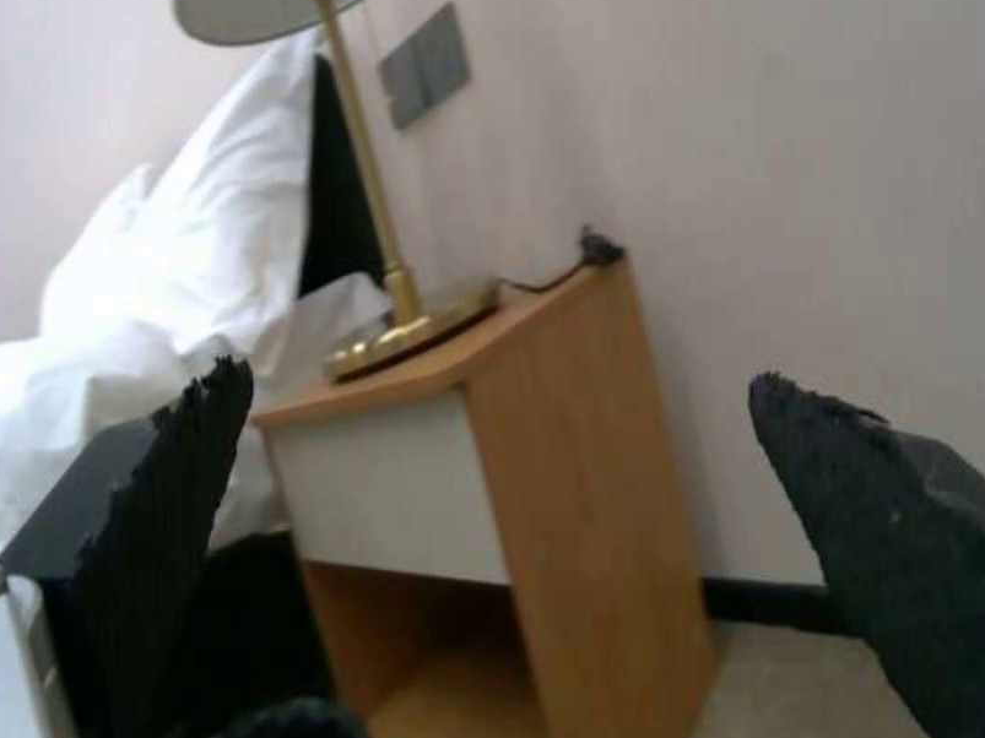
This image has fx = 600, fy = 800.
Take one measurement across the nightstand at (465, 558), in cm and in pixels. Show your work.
Physical span ≈ 49.6 cm
Edges: (309, 596), (685, 506)
Span in pixels = sqrt((685 - 309)^2 + (596 - 506)^2) = 387 px
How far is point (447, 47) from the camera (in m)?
0.900
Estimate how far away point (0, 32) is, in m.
1.904
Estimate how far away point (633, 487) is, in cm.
67.4
